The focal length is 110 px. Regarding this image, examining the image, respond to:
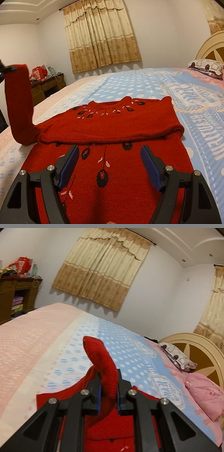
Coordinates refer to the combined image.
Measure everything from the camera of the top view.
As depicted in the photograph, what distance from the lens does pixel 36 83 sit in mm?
1496

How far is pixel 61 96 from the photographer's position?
717mm

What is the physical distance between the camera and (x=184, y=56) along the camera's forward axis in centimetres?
158.9

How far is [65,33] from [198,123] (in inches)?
111.49

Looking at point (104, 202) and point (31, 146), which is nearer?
point (104, 202)

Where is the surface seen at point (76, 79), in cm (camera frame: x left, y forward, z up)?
(83.7, 236.3, 77.2)

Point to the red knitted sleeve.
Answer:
(18,103)

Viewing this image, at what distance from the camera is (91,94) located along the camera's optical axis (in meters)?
0.55

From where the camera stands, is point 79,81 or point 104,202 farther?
point 79,81

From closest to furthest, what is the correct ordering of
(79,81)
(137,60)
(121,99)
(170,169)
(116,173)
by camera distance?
1. (170,169)
2. (116,173)
3. (121,99)
4. (79,81)
5. (137,60)

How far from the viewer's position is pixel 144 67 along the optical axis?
6.427 ft

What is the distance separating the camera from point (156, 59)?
5.941 ft

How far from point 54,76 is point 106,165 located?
7.906 feet

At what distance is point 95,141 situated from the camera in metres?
0.21

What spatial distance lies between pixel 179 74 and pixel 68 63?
7.638 ft

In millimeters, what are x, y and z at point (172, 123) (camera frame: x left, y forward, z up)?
(-125, 192, -21)

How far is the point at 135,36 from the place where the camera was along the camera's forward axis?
1.68 metres

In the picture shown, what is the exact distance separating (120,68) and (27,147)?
2.14m
